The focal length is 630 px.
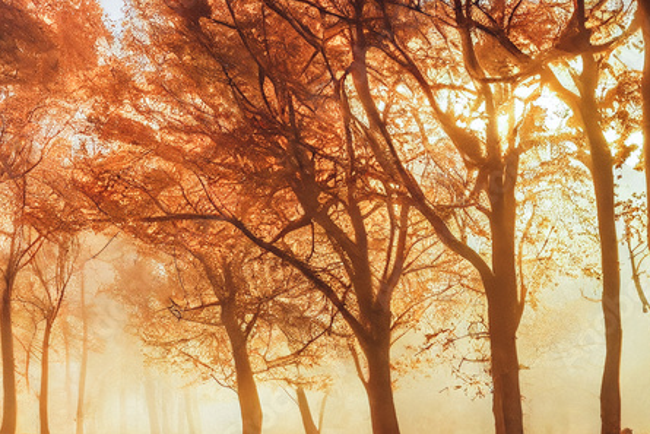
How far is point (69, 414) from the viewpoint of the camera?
201 feet

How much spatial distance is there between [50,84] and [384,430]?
44.2 feet

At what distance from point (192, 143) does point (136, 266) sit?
22.8 metres

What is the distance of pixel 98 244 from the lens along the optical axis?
4094 centimetres

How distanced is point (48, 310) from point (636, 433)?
36867 mm

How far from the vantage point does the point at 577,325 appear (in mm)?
40961

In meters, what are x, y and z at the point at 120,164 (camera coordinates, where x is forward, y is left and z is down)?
(13.62, 4.47, -1.10)

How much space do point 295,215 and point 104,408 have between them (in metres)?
57.0

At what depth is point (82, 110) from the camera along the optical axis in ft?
63.8

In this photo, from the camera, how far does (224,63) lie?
11.8m

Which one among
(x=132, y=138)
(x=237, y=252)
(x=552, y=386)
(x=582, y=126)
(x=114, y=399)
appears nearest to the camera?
(x=582, y=126)

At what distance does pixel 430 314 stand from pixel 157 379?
32099 mm

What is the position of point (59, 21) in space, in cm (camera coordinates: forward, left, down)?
(1829, 769, -556)

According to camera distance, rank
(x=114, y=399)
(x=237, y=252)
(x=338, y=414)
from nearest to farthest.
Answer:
(x=237, y=252)
(x=338, y=414)
(x=114, y=399)

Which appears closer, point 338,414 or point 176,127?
point 176,127

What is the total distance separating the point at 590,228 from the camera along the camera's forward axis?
16313 millimetres

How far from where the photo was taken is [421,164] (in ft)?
49.5

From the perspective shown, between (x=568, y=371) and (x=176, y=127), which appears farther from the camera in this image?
(x=568, y=371)

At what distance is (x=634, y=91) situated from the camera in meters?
11.3

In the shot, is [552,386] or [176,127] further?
[552,386]

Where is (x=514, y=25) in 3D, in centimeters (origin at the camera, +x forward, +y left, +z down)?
(1158, -328, -330)

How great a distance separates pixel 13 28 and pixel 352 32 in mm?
10740

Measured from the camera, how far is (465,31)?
29.3 ft
